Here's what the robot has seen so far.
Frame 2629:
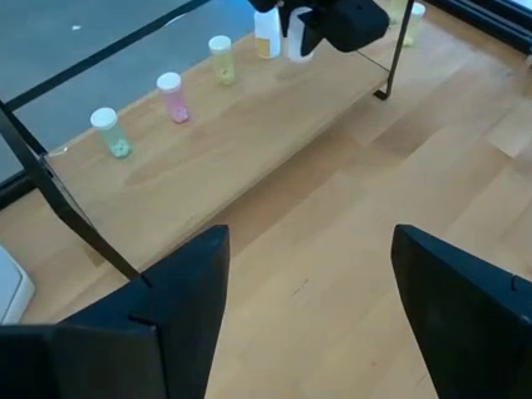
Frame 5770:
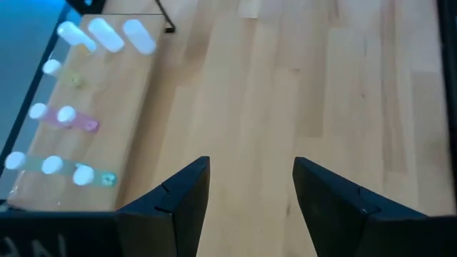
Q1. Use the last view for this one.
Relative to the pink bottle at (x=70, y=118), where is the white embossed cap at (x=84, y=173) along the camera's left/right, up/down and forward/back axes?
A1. 0.042 m to the right, then 0.080 m down, then 0.031 m back

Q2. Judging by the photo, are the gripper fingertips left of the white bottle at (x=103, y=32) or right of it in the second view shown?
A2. Right

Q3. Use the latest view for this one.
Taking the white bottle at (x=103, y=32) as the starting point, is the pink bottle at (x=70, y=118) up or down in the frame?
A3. Down

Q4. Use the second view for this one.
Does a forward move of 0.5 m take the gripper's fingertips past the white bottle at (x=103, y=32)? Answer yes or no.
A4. Yes

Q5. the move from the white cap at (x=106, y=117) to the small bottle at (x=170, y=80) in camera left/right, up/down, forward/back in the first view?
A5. 0.063 m to the right, then 0.044 m up, then 0.023 m forward

